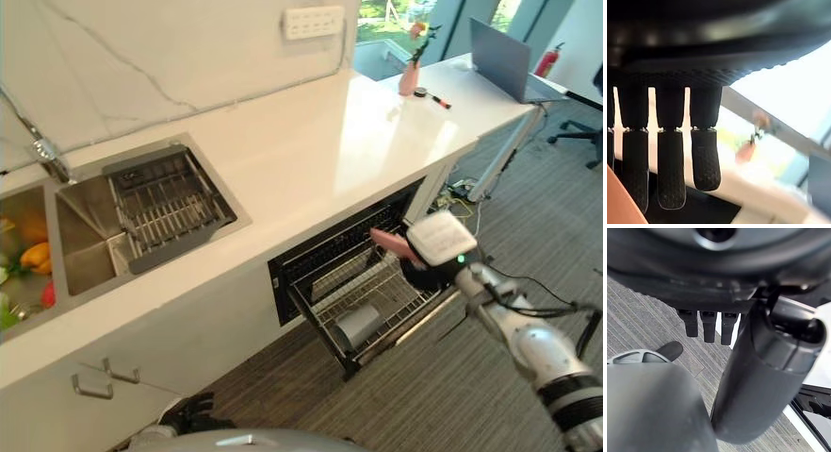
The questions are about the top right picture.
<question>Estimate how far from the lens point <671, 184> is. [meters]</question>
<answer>approx. 0.123 meters</answer>
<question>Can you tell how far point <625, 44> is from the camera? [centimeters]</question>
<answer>approx. 5.7 centimeters</answer>
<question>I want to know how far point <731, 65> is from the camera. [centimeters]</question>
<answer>approx. 7.2 centimeters</answer>
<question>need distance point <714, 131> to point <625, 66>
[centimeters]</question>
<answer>approx. 7.4 centimeters</answer>
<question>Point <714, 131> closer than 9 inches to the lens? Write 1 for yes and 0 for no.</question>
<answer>1</answer>
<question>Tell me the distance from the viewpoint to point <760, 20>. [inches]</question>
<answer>approx. 2.4 inches</answer>
